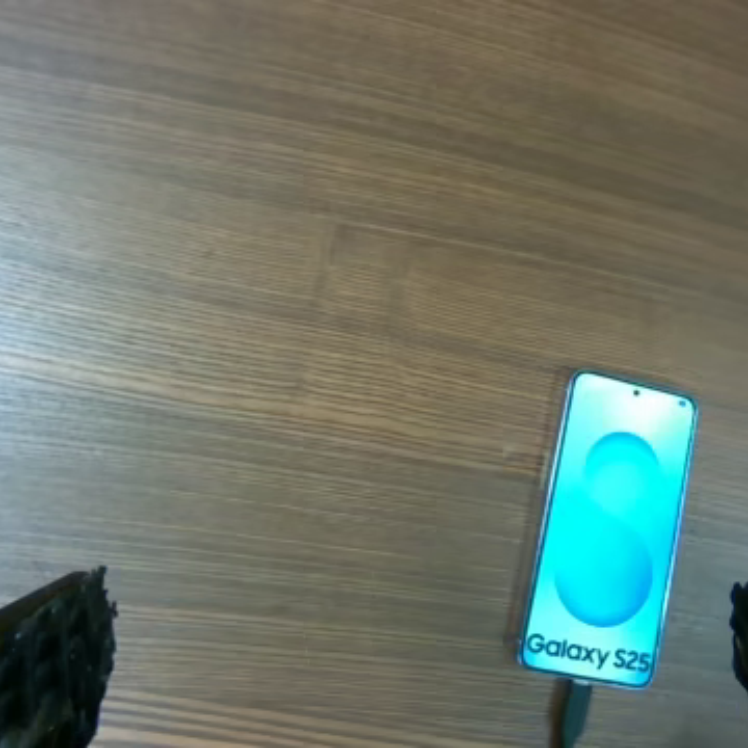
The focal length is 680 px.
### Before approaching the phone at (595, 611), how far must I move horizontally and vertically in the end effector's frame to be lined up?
right by 3.0 in, down by 6.8 in

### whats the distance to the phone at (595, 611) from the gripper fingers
approximately 10.0 in

